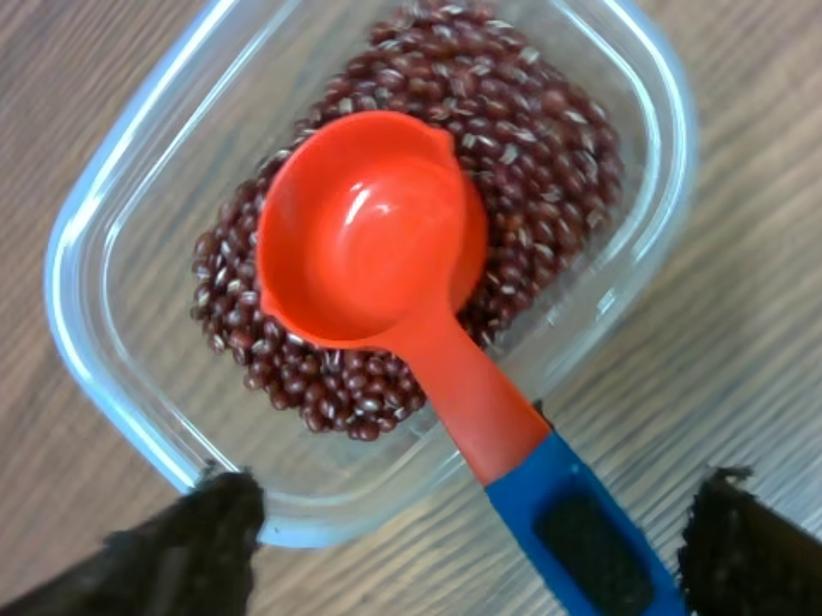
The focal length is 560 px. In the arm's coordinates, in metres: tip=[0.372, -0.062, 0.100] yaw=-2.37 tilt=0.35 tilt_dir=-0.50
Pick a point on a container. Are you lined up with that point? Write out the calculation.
Container: pixel (249, 65)
Going straight down, the gripper lands at: (494, 457)
Error right in the image: about -0.099 m
Error up in the image: about 0.112 m
Image right, in the arm's axes = (cos(yaw), sin(yaw)) = (cos(-2.37), sin(-2.37)) = (-0.717, -0.697)
Image up, in the arm's axes = (-sin(yaw), cos(yaw)) = (0.697, -0.717)
Move = error right * image right + error up * image up = -0.099 * (-0.717, -0.697) + 0.112 * (0.697, -0.717) = (0.149, -0.011) m
Target = tip + move = (0.372, -0.062) + (0.149, -0.011) = (0.521, -0.073) m
Length of the move = sqrt(0.149^2 + (-0.011)^2) = 0.149 m
Lined up (within 0.02 m)? 0.149 >= 0.02, so no
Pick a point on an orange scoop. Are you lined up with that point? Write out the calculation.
Orange scoop: pixel (374, 216)
Going straight down, the gripper lands at: (494, 457)
Error right in the image: about -0.042 m
Error up in the image: about 0.055 m
Image right, in the arm's axes = (cos(yaw), sin(yaw)) = (cos(-2.37), sin(-2.37)) = (-0.717, -0.697)
Image up, in the arm's axes = (-sin(yaw), cos(yaw)) = (0.697, -0.717)
Move = error right * image right + error up * image up = -0.042 * (-0.717, -0.697) + 0.055 * (0.697, -0.717) = (0.068, -0.010) m
Target = tip + move = (0.372, -0.062) + (0.068, -0.010) = (0.440, -0.072) m
Length of the move = sqrt(0.068^2 + (-0.010)^2) = 0.069 m
Lined up (within 0.02 m)? 0.069 >= 0.02, so no
